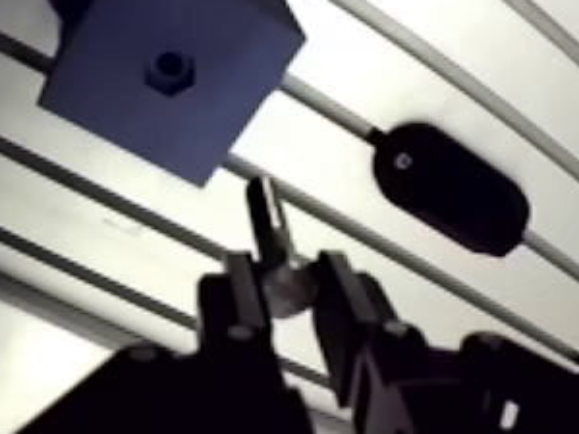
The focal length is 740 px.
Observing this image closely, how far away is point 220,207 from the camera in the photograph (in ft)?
1.263

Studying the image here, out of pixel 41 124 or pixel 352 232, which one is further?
pixel 352 232

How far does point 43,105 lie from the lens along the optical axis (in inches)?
10.47

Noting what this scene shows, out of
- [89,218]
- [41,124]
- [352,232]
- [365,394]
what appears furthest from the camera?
[352,232]

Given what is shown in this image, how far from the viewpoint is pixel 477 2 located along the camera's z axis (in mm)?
343

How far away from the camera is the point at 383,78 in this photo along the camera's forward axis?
1.173 feet

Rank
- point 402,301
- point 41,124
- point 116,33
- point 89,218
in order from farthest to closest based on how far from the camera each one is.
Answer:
point 402,301 > point 89,218 > point 41,124 > point 116,33

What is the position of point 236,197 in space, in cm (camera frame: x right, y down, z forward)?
(-2.8, -1.0, 38.3)

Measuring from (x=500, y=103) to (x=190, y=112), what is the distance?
0.187m

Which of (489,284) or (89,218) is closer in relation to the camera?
(89,218)

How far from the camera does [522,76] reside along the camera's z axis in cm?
36.8

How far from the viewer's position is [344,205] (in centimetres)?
39.5

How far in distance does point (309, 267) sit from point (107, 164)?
0.210m

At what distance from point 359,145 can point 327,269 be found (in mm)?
212

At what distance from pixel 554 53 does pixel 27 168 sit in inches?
10.97

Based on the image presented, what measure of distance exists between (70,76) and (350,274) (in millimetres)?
149

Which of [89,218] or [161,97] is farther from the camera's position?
[89,218]

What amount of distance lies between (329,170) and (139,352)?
0.263 m

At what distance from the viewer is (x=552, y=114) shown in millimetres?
383

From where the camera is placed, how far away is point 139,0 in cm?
25.2

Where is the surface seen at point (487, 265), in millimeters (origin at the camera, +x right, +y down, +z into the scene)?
(119, 29, 433)

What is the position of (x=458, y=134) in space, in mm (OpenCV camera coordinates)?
(89, -43, 381)

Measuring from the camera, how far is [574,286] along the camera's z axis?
1.495 feet
